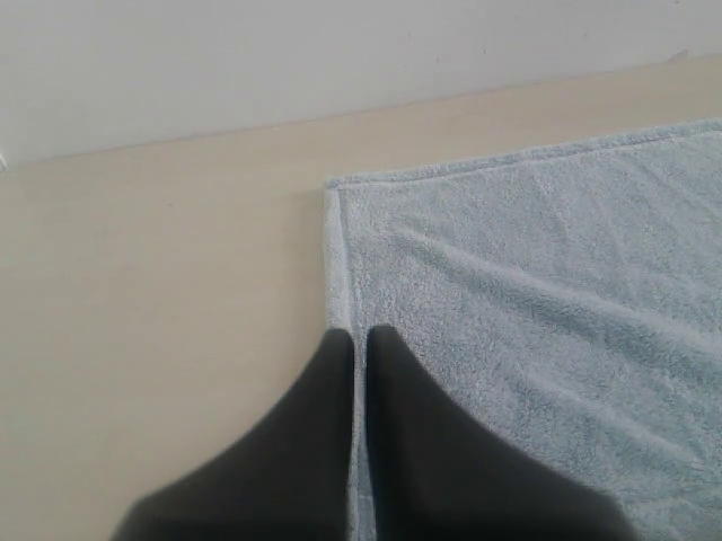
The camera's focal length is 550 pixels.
- Give me the range from the camera to the point at (392, 159). Report lengths in metres. Just the number.
= 0.567
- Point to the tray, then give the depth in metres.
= Not in the image.
- Locate the towel and estimate the distance from the camera (metres).
= (543, 259), 0.404 meters
- Please tell me the depth of the point at (287, 293) as seen from the camera. Report lengths in metres. Just the number.
= 0.420
